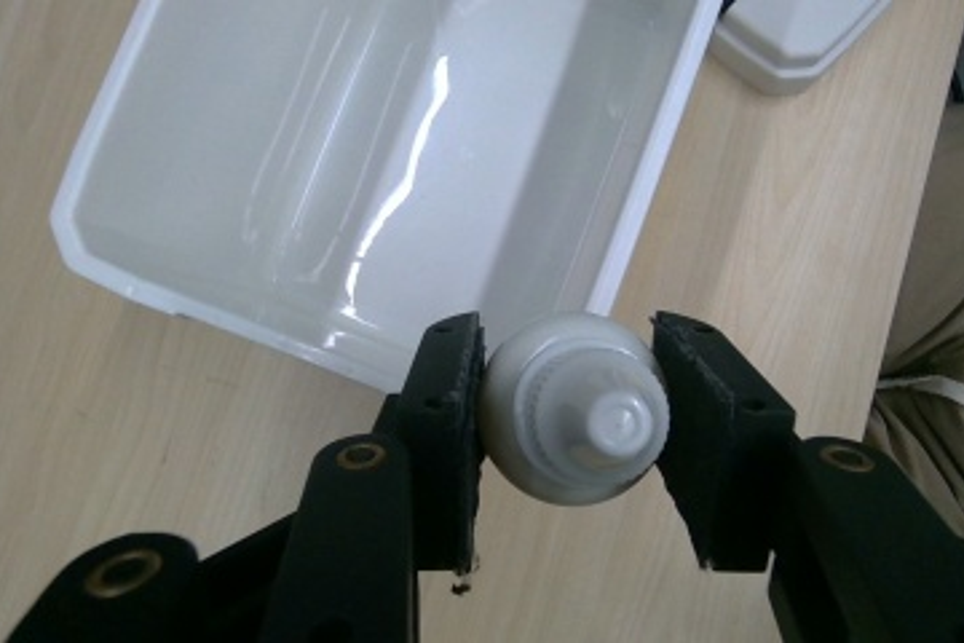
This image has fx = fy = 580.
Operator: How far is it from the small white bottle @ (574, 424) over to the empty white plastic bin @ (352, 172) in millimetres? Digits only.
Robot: 271
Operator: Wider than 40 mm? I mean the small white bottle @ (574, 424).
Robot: no
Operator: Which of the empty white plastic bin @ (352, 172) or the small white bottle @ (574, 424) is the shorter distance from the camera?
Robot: small white bottle
